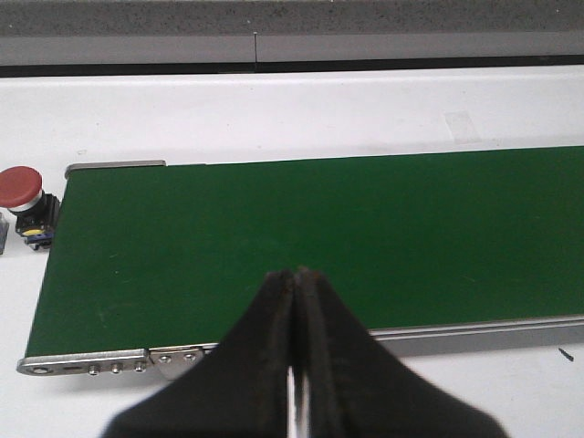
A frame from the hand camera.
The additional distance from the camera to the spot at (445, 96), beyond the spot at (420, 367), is 172 millimeters.
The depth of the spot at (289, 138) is 480 millimeters.
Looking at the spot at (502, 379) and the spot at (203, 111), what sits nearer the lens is the spot at (502, 379).
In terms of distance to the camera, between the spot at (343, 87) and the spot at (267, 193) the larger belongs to the spot at (343, 87).
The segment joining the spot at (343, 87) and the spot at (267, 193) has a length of 229 millimeters.
